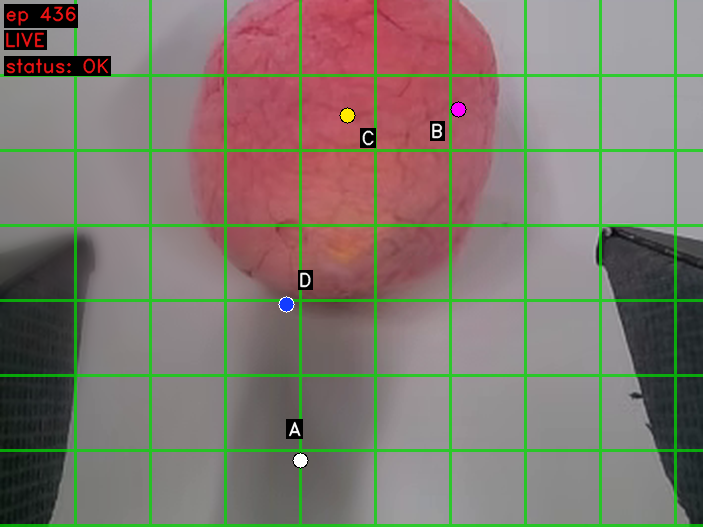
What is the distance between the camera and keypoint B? I'd say 13.6 centimetres.
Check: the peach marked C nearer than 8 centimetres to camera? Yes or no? No.
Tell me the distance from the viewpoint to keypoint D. 15.0 centimetres, roughly.
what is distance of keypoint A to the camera I'd estimate 13.3 centimetres.
